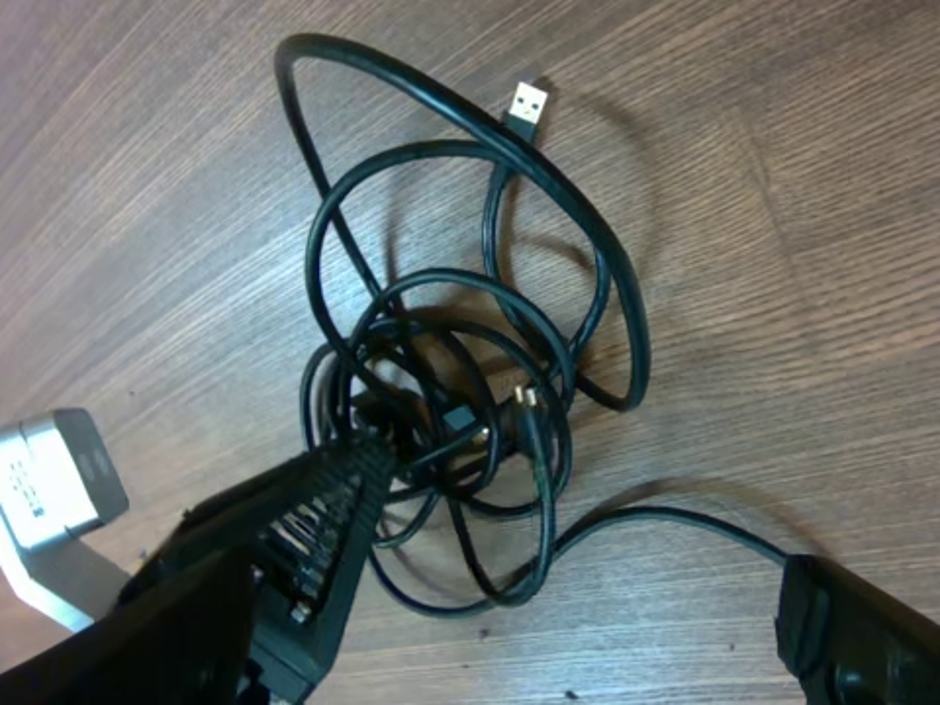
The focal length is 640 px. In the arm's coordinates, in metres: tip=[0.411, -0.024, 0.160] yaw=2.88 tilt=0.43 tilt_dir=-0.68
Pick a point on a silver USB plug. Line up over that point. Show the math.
Silver USB plug: at (529, 98)
Where the gripper would land: (700, 339)
Error right in the image ≈ -0.070 m
Error up in the image ≈ 0.090 m
Image right, in the arm's axes = (cos(yaw), sin(yaw)) = (cos(2.88), sin(2.88)) = (-0.966, 0.259)
Image up, in the arm's axes = (-sin(yaw), cos(yaw)) = (-0.259, -0.966)
Move = error right × image right + error up × image up = -0.070 × (-0.966, 0.259) + 0.090 × (-0.259, -0.966) = (0.044, -0.105) m
Goal = tip + move = (0.411, -0.024) + (0.044, -0.105) = (0.455, -0.129) m
Distance to move = √(0.044² + (-0.105)²) = 0.114 m
Lined up before moving (within 0.02 m)? 0.114 ≥ 0.02, so no
